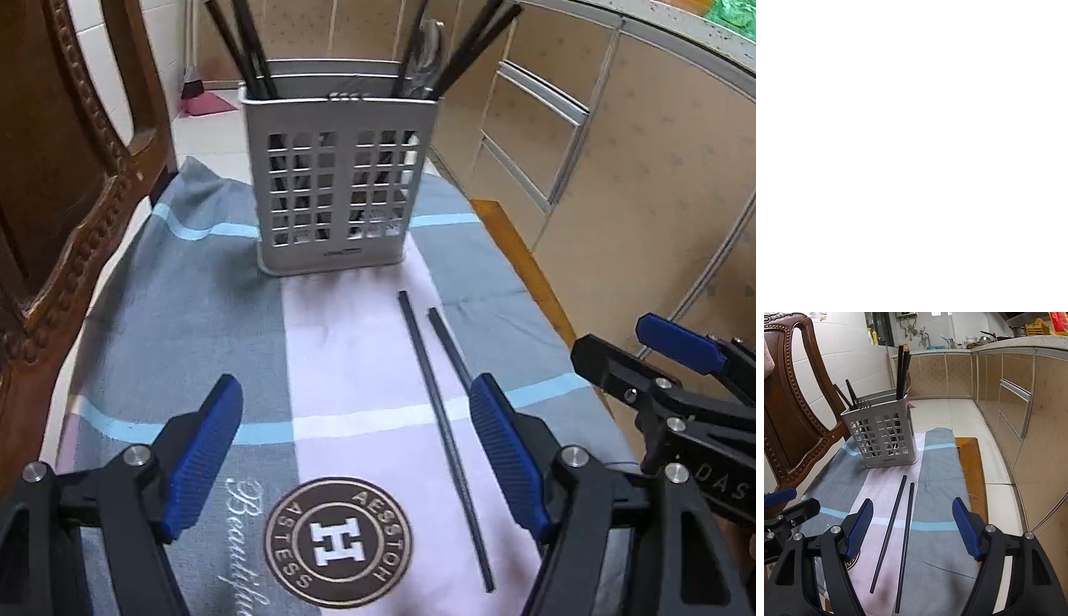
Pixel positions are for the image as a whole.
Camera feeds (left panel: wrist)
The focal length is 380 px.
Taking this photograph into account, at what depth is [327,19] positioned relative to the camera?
5.389 ft

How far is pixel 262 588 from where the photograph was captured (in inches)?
6.40

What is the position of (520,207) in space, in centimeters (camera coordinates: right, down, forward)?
(37.7, -25.7, 93.3)

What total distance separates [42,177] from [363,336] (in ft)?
0.826

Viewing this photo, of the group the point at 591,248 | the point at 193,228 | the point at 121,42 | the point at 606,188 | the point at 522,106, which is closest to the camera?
the point at 121,42

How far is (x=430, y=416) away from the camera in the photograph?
0.827 feet

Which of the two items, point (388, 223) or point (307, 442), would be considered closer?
point (307, 442)

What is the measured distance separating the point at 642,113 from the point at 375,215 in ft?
1.910

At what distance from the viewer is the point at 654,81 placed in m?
0.451

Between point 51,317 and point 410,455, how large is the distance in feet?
0.762

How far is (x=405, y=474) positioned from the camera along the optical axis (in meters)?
0.223

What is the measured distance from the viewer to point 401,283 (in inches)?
13.28

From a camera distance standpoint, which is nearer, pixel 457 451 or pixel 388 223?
pixel 457 451

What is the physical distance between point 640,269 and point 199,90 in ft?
6.444

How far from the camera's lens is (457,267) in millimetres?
354

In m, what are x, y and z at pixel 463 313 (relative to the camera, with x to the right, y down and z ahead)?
(0.073, 0.005, 0.319)

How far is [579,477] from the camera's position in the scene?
0.069 metres
